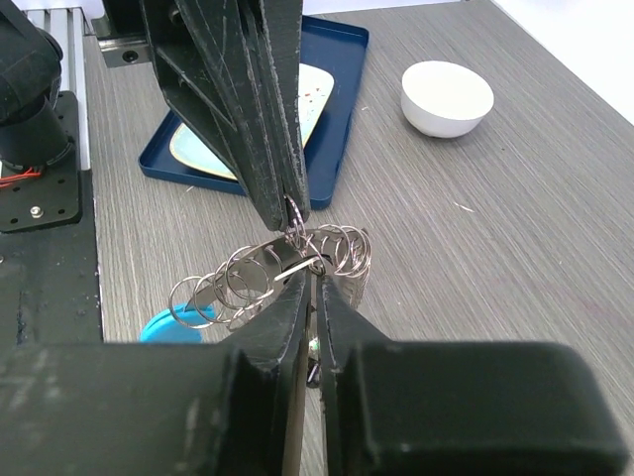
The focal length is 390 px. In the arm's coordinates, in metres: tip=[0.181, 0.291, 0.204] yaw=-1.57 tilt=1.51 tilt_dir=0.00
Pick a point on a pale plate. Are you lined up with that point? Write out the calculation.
Pale plate: pixel (188, 149)
Where the gripper would land, going straight down: (291, 403)
Error right in the image ≈ -0.123 m
Error up in the image ≈ 0.244 m
Image right, in the arm's axes = (cos(yaw), sin(yaw)) = (cos(-1.57), sin(-1.57)) = (0.001, -1.000)
Image up, in the arm's axes = (-sin(yaw), cos(yaw)) = (1.000, 0.001)
Move = error right * image right + error up * image up = -0.123 * (0.001, -1.000) + 0.244 * (1.000, 0.001) = (0.244, 0.123) m
Target = tip + move = (0.181, 0.291) + (0.244, 0.123) = (0.425, 0.414) m
Distance to move = sqrt(0.244^2 + 0.123^2) = 0.273 m
Lined up (within 0.02 m)? 0.273 >= 0.02, so no
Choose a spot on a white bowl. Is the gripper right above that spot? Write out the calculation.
White bowl: pixel (446, 98)
Where the gripper would land, going straight down: (291, 403)
Error right in the image ≈ 0.177 m
Error up in the image ≈ 0.362 m
Image right, in the arm's axes = (cos(yaw), sin(yaw)) = (cos(-1.57), sin(-1.57)) = (0.001, -1.000)
Image up, in the arm's axes = (-sin(yaw), cos(yaw)) = (1.000, 0.001)
Move = error right * image right + error up * image up = 0.177 * (0.001, -1.000) + 0.362 * (1.000, 0.001) = (0.362, -0.177) m
Target = tip + move = (0.181, 0.291) + (0.362, -0.177) = (0.543, 0.114) m
Distance to move = sqrt(0.362^2 + (-0.177)^2) = 0.403 m
Lined up (within 0.02 m)? 0.403 >= 0.02, so no
